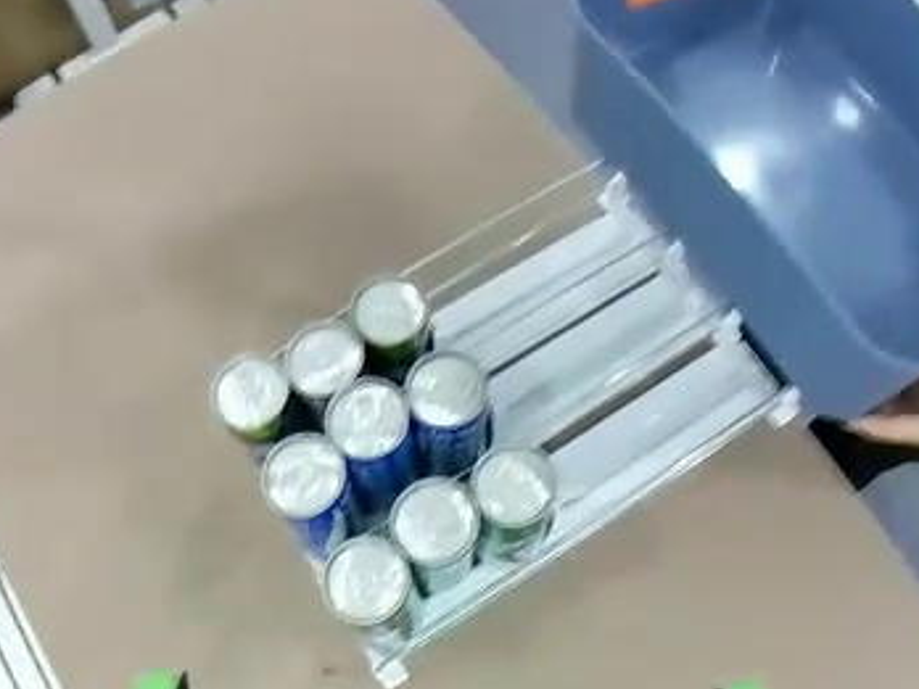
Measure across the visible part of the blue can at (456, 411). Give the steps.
Actual span ~ 4.7 cm
Opposite edges: (413, 420), (489, 406)
Apparent span = sqrt((489 - 413)**2 + (420 - 406)**2) = 77 px
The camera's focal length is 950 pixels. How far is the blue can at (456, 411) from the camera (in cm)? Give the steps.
Depth = focal length * actual span / apparent span = 950 * 4.7 / 77 = 58.0 cm
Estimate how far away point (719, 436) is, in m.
0.71
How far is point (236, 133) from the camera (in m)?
0.83
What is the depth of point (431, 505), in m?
0.57
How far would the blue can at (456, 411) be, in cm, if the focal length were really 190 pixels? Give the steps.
Depth = focal length * actual span / apparent span = 190 * 4.7 / 77 = 11.6 cm
